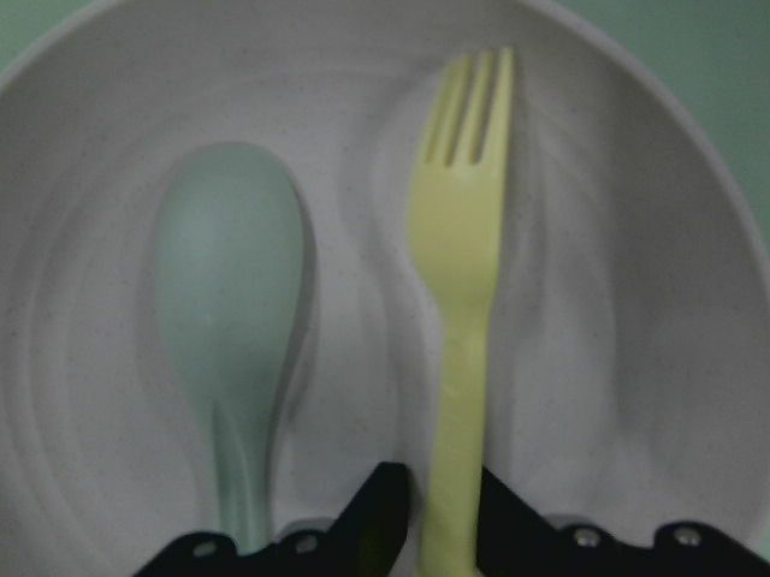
The width across the pale grey-green spoon works out to 3 cm.
The physical length of the pale grey-green spoon comes to roughly 8 cm.
The real-world distance between the white plate at (626,360) and the pale grey-green spoon at (229,265) is approximately 10 cm.
